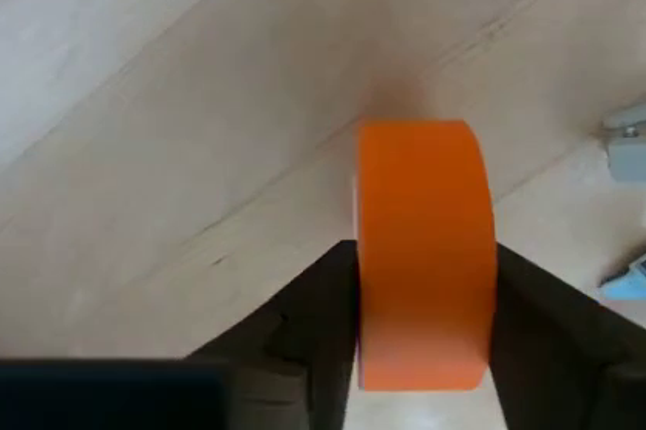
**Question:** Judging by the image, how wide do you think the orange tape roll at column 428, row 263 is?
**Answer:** 2.4 cm

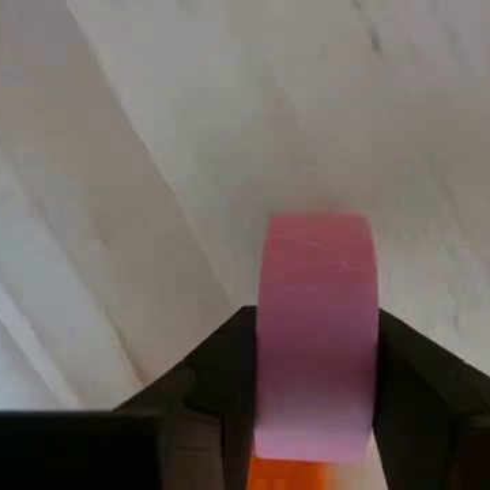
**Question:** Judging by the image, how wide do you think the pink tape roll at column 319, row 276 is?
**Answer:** 2.3 cm

